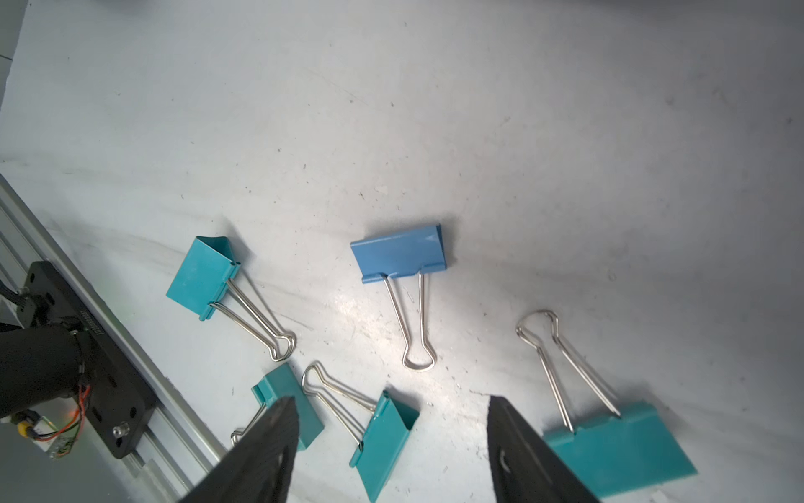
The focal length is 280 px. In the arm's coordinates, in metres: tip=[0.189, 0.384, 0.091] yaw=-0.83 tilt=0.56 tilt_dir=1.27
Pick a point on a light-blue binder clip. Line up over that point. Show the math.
Light-blue binder clip: pixel (400, 252)
Going straight down, the gripper lands at: (430, 346)
Gap right in the picture ≈ -0.016 m
Gap up in the picture ≈ 0.051 m
Picture right, in the arm's axes = (cos(yaw), sin(yaw)) = (cos(-0.83), sin(-0.83)) = (0.675, -0.738)
Picture up, in the arm's axes = (-sin(yaw), cos(yaw)) = (0.738, 0.675)
Move = gap right × picture right + gap up × picture up = -0.016 × (0.675, -0.738) + 0.051 × (0.738, 0.675) = (0.027, 0.046) m
Goal = tip + move = (0.189, 0.384) + (0.027, 0.046) = (0.216, 0.430) m
Distance to move = √(0.027² + 0.046²) = 0.053 m
Lined up before moving (within 0.02 m)? 0.053 ≥ 0.02, so no
